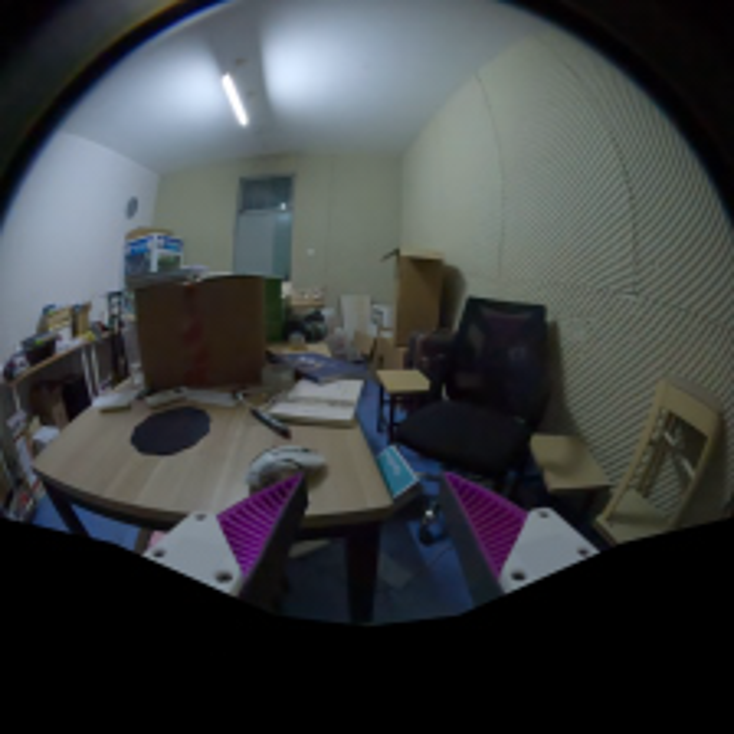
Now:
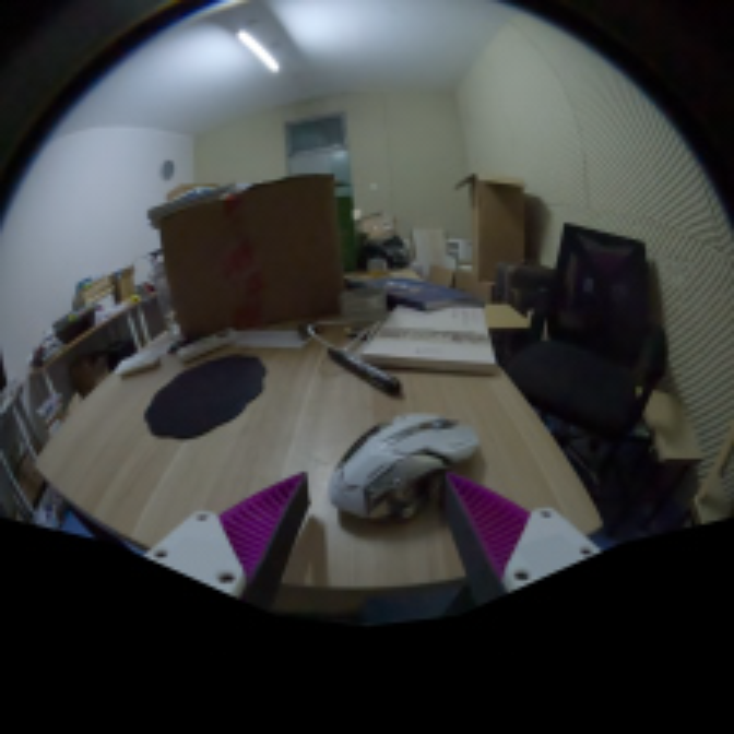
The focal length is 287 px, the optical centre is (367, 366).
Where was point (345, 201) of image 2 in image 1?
[276, 283]
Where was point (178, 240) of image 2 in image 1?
[150, 312]
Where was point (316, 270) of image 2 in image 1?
[246, 348]
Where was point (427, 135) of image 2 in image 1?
[367, 203]
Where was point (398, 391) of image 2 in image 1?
[288, 435]
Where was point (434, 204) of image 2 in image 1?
[364, 271]
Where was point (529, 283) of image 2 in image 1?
[433, 350]
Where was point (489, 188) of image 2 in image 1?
[410, 262]
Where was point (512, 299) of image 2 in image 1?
[421, 364]
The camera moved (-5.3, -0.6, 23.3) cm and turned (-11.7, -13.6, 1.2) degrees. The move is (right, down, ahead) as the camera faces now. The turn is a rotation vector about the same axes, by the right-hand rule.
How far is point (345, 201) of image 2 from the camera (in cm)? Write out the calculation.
Match in image 1: (276, 283)
Lens distortion: too large to triangulate
Depth by eye ≈ 89.5 cm
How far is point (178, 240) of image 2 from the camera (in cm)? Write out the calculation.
Match in image 1: (150, 312)
Lens distortion: too large to triangulate
Depth by eye ≈ 49.2 cm
